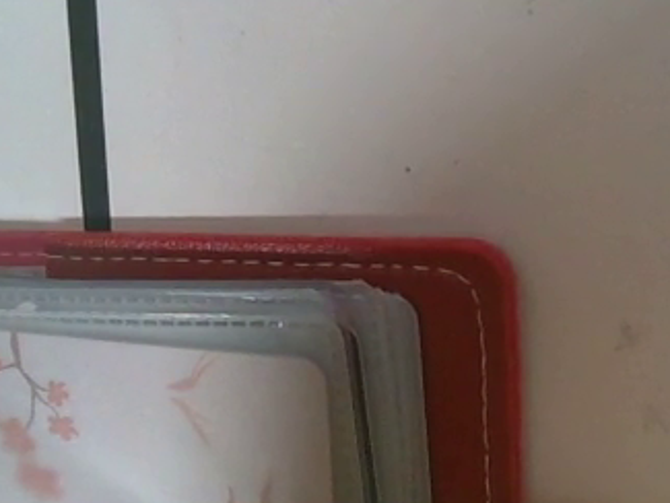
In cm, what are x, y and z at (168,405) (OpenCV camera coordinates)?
(-1.9, 1.8, 9.6)

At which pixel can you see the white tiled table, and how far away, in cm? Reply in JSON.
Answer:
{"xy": [656, 69], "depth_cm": 7.6}

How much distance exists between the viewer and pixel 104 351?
3.82 inches

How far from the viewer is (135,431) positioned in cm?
9.8

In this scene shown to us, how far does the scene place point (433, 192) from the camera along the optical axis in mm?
87

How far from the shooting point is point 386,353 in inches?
3.49

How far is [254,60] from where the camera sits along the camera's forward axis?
0.090m

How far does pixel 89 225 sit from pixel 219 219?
0.060ft

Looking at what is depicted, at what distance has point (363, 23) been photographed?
0.276 feet

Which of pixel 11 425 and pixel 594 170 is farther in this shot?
pixel 11 425

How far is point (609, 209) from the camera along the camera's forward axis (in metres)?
0.081

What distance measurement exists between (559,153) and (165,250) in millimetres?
47

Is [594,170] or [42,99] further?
[42,99]

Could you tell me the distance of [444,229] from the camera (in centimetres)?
8.7

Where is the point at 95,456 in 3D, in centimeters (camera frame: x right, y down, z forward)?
(-2.9, 2.5, 10.1)

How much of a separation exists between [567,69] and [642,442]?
0.041 metres

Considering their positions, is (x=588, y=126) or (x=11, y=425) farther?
(x=11, y=425)
